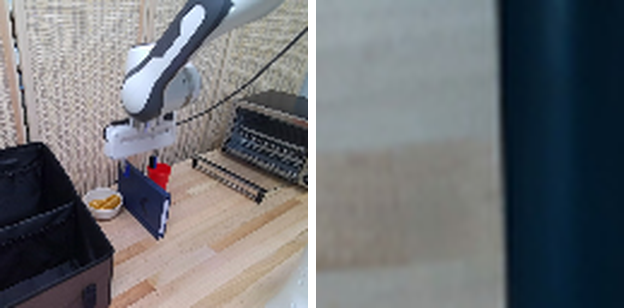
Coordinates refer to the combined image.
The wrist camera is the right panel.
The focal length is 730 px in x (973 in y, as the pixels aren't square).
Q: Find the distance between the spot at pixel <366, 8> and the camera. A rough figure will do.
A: 21 cm
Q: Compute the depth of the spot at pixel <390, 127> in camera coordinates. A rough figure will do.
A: 23 cm
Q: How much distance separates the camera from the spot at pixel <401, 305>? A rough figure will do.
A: 25 cm
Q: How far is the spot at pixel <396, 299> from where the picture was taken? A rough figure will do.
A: 25 cm
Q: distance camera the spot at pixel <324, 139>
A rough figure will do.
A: 23 cm
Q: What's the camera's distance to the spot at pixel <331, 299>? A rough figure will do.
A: 25 cm
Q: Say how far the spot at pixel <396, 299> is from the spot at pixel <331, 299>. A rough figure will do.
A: 2 cm
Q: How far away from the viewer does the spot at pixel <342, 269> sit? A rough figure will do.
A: 25 cm
